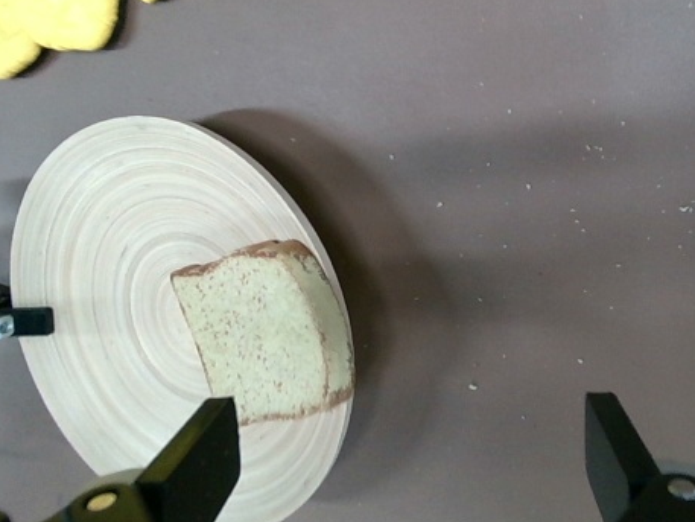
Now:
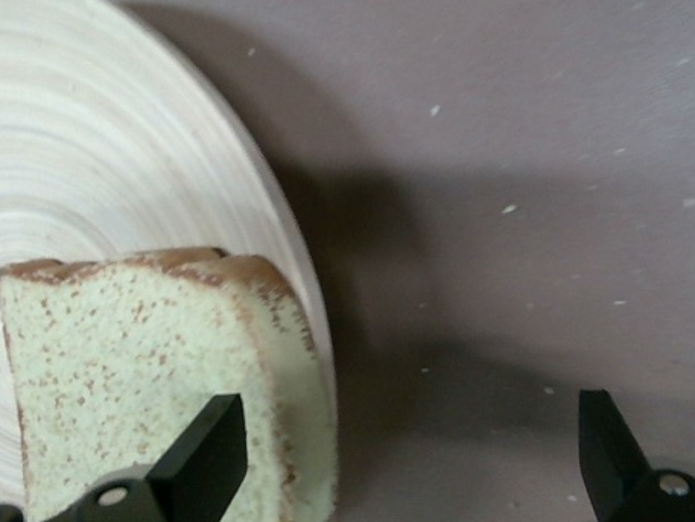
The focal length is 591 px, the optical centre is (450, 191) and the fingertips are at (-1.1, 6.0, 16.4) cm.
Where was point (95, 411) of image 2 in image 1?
[234, 336]
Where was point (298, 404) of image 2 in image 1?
[321, 305]
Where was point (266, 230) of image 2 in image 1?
[293, 225]
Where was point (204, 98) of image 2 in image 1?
[250, 166]
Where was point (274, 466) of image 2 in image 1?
[316, 335]
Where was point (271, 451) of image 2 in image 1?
[313, 328]
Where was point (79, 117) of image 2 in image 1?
[192, 185]
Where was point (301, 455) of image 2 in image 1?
[327, 328]
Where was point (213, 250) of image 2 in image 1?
[272, 241]
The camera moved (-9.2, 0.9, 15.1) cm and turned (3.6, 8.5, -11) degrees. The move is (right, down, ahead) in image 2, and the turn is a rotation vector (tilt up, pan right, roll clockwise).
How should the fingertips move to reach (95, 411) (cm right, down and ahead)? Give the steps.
Match in image 1: (234, 336)
Lens distortion: small
Corrected for the turn = (234, 336) rotated by (-3.6, -8.5, 11) degrees = (94, 331)
Shift in y = 331 - 411 = -80 px
Pixels from centre = 331 - 191 = 140 px
Depth = (focal length · move down - pixels from centre · move ahead) / shift = (591 · 0.9 - 140 · 15.1) / (-80) = (531.9 - 2114) / (-80) = -1582.1 / (-80) = 19.8 cm
Right of the camera ≈ -12.1 cm
Down from the camera ≈ 7.5 cm
From the fingertips = (right, down, depth) - fingertips = (-12.1, 7.5, 19.8) - (-1.1, 6.0, 16.4) = (-11.0, 1.5, 3.4) cm
Between the fingers? no
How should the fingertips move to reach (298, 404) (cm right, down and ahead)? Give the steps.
Match in image 1: (321, 305)
Lens distortion: small
Corrected for the turn = (321, 305) rotated by (-3.6, -8.5, 11) degrees = (199, 313)
Shift in x = 199 - 298 = -99 px
Pixels from centre = 199 - 450 = -251 px
Depth = (focal length · move right - pixels from centre · move ahead) / shift = (591 · (-9.2) - (-251) · 15.1) / (-99) = (-5437.2 - (-3790.1)) / (-99) = -1647.1 / (-99) = 16.6 cm
Right of the camera = (x - centre x) · depth / focal length = (298 - 450) · 16.6 / 591 = -4.3 cm
Down from the camera = (y - centre y) · depth / focal length = (404 - 191) · 16.6 / 591 = 6.0 cm
From the fingertips = (right, down, depth) - fingertips = (-4.3, 6.0, 16.6) - (-1.1, 6.0, 16.4) = (-3.2, 0.0, 0.2) cm
Between the fingers? maybe
